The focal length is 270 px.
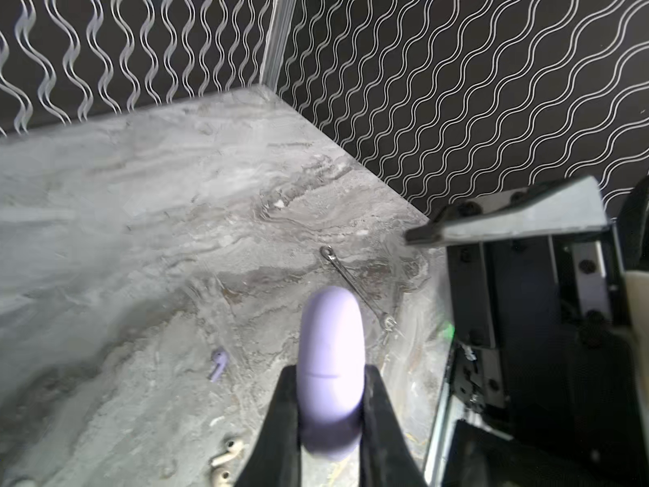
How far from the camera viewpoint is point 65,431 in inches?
10.57

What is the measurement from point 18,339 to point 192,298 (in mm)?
157

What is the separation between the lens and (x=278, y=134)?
0.654m

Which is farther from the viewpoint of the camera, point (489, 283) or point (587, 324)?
point (489, 283)

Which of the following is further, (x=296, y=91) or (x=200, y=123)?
(x=296, y=91)

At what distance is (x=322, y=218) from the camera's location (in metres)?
0.549

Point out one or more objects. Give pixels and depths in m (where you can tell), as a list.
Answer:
- lavender earbud (219, 364): 0.343 m
- thin steel wrench (356, 286)
- case (331, 337): 0.079 m

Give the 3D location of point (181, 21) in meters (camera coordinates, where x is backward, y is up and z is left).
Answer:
(-0.518, 0.405, 0.279)

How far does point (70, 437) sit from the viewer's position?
0.268 metres

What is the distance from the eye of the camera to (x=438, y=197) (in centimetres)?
69.6

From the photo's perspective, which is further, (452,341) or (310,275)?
(452,341)

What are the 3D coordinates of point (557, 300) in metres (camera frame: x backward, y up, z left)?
(-0.122, -0.024, -0.107)

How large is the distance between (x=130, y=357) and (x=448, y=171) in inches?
26.69

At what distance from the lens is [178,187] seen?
462 millimetres

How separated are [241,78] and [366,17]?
0.355 meters

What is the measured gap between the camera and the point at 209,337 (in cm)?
35.6

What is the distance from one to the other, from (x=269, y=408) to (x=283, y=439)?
0.42 inches

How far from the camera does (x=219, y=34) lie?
23.62 inches
